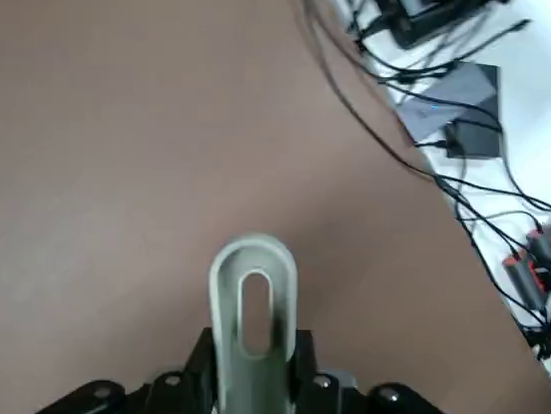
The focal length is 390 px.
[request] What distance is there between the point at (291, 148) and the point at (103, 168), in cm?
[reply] 25.6 centimeters.
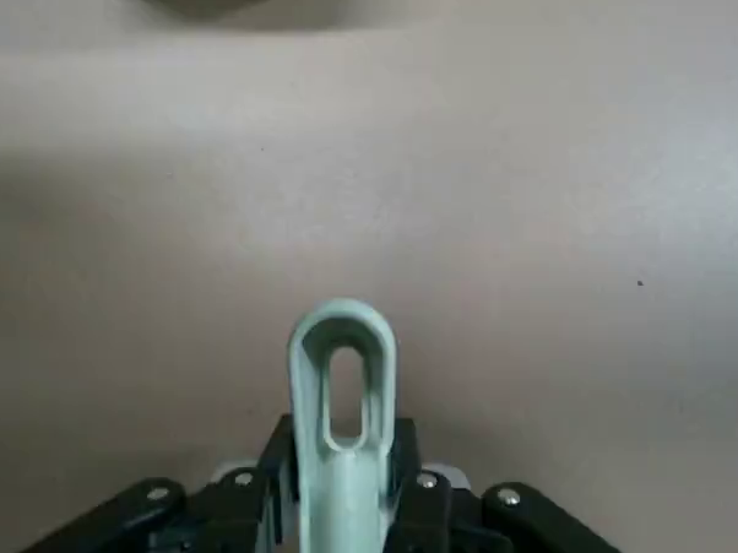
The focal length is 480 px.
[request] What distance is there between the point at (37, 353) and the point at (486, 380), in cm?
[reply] 25.3 centimeters.
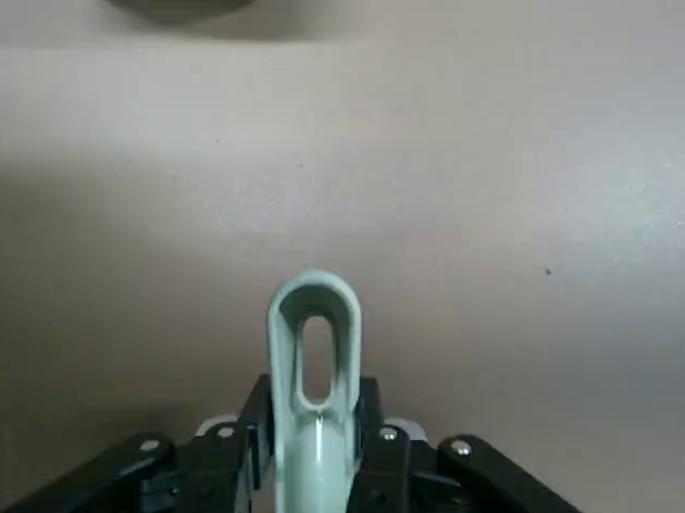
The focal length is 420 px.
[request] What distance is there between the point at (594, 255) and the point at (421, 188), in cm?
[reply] 12.0 centimeters.
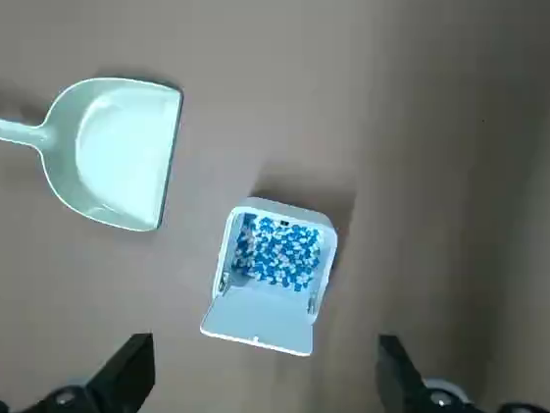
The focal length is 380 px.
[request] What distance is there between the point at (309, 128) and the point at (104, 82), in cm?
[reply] 32.2 centimeters.
